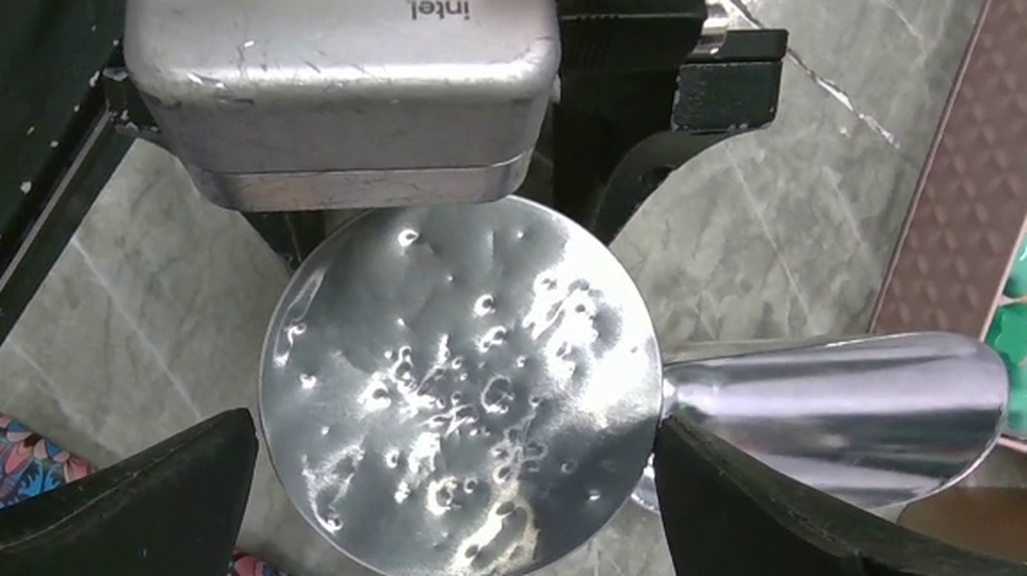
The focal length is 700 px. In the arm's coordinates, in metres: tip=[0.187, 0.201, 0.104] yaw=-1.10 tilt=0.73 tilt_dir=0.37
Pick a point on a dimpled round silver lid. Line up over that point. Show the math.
Dimpled round silver lid: pixel (462, 401)
Where the gripper would land: (448, 430)
Error right in the picture ≈ 0.003 m
Error up in the picture ≈ 0.008 m
Picture right, in the arm's axes = (cos(yaw), sin(yaw)) = (cos(-1.10), sin(-1.10)) = (0.454, -0.891)
Picture up, in the arm's axes = (-sin(yaw), cos(yaw)) = (0.891, 0.454)
Move = error right × picture right + error up × picture up = 0.003 × (0.454, -0.891) + 0.008 × (0.891, 0.454) = (0.008, 0.001) m
Goal = tip + move = (0.187, 0.201) + (0.008, 0.001) = (0.195, 0.202) m
Length of the move = √(0.008² + 0.001²) = 0.008 m
Lined up to begin with (within 0.02 m)? 0.008 < 0.02, so yes
